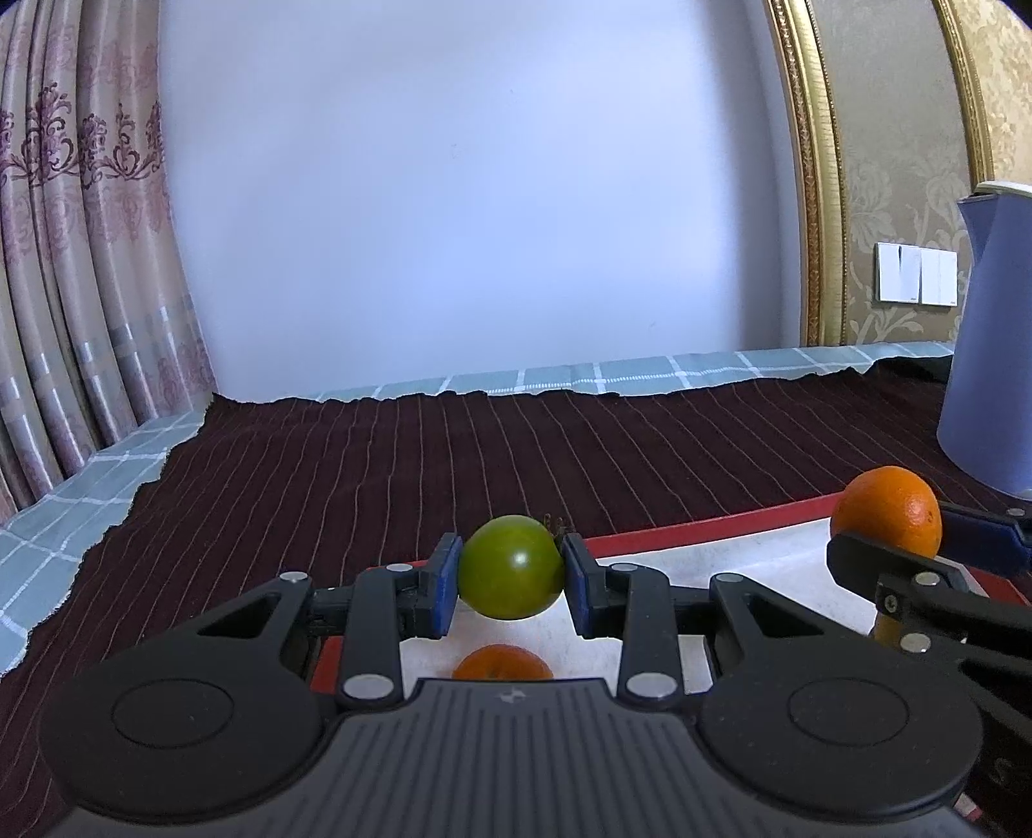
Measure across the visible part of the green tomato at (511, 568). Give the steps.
Physical span: about 3.1 cm
Opposite edges: (509, 515), (513, 620)
Span in the image = sqrt((513 - 509)^2 + (620 - 515)^2) = 105 px
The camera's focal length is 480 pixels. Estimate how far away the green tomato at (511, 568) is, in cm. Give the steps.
Distance from the camera = focal length * physical span / span in the image = 480 * 3.1 / 105 = 14.2 cm
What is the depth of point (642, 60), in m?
0.579
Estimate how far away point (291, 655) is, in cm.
7.1
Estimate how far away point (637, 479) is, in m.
0.333
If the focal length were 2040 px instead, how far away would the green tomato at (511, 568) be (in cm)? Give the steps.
Distance from the camera = focal length * physical span / span in the image = 2040 * 3.1 / 105 = 60.2 cm
